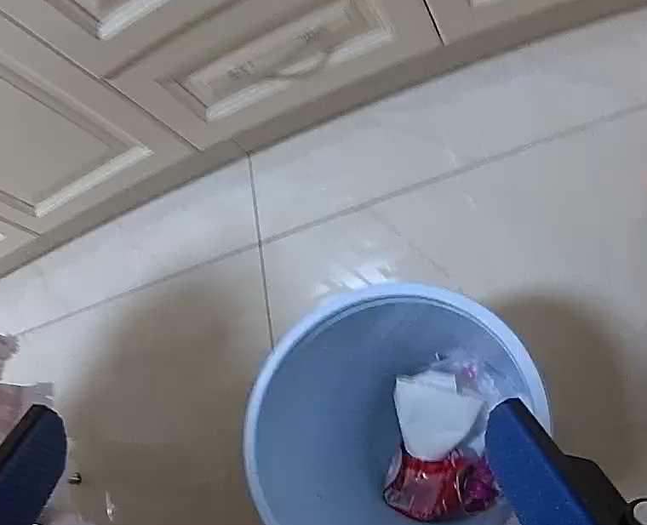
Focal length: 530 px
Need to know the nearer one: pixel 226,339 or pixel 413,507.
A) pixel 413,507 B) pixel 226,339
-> A)
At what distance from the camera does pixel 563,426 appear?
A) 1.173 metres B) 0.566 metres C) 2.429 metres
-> B)
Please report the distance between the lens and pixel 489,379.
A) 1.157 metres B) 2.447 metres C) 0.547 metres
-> C)
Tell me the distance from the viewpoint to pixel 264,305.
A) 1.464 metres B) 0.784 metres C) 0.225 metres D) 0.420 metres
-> B)
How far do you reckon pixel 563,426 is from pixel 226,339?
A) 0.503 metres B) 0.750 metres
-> A)
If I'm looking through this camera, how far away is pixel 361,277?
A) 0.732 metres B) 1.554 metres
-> A)
